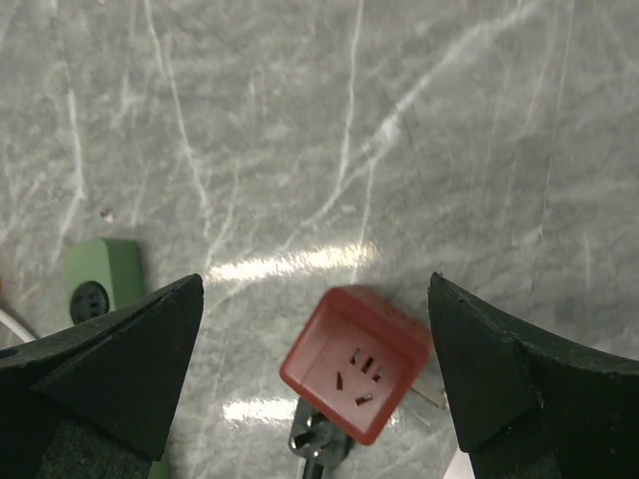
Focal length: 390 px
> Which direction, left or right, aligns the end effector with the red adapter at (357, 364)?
right
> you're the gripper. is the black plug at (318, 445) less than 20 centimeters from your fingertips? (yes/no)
Yes
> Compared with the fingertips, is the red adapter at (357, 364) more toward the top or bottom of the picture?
Bottom
